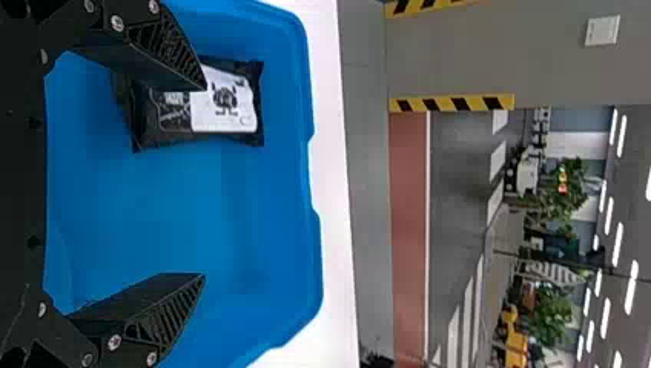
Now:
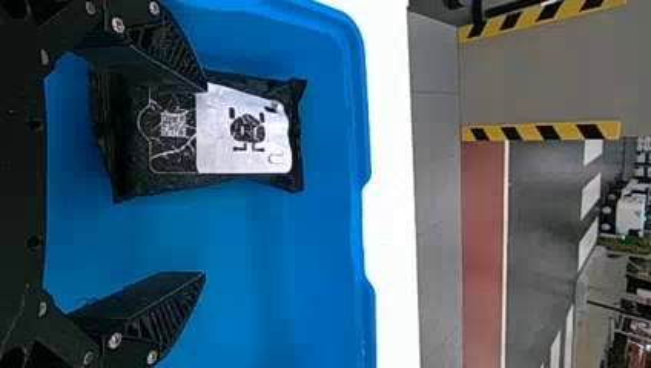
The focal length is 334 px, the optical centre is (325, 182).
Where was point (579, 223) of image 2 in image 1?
[488, 184]
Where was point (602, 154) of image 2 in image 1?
[507, 124]
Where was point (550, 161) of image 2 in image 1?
[465, 130]
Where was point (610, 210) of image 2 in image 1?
[512, 173]
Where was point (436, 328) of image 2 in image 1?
[370, 281]
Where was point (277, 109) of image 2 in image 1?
[244, 84]
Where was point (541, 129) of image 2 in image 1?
[454, 101]
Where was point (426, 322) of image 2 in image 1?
[360, 277]
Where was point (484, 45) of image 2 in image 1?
[407, 22]
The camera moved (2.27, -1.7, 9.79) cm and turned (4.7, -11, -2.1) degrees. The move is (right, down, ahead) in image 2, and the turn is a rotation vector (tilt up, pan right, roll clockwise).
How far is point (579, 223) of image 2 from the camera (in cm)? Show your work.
Same point in image 1: (488, 184)
Lens distortion: small
With the camera's turn undone = (488, 184) rotated by (-4.7, 11, 2.1) degrees = (577, 222)
Disparity in x = 577 - 579 = -2 px, too small to triangulate
Depth by eye: about 542.3 cm
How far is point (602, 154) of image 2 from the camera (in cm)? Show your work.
Same point in image 1: (507, 124)
Lens distortion: small
With the camera's turn undone = (507, 124) rotated by (-4.7, 11, 2.1) degrees = (600, 155)
Disparity in x = 600 - 602 = -2 px, too small to triangulate
Depth by eye: about 675.7 cm
